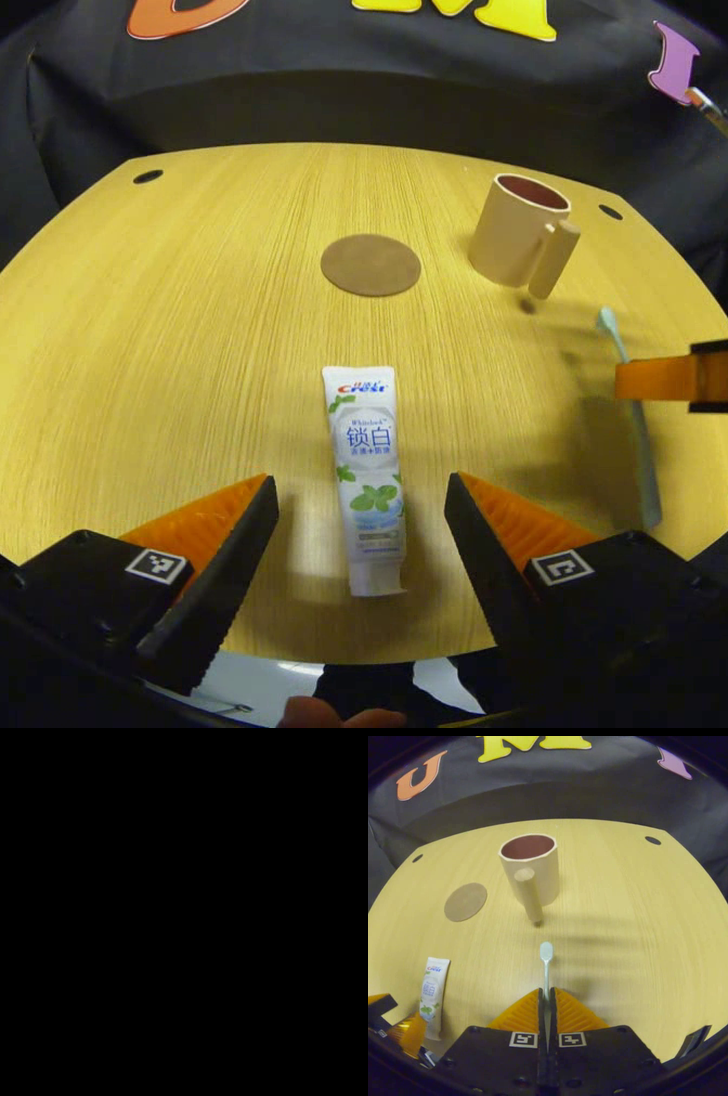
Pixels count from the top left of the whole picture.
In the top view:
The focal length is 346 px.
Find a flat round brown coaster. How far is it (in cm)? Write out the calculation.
Pixel: (371, 265)
Endpoints: (320, 266), (421, 266)
Size in the image = 421 − 320 = 101 px
True size ≈ 9.4 cm
Distance from the camera = focal length × true size ÷ size in the image = 346 × 9.4 ÷ 101 = 32.2 cm
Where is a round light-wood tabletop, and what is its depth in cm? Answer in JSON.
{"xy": [113, 382], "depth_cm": 20.9}
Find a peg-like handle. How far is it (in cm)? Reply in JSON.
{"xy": [554, 260], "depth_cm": 23.6}
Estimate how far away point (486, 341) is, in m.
0.266
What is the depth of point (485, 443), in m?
0.211
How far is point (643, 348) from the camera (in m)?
0.276
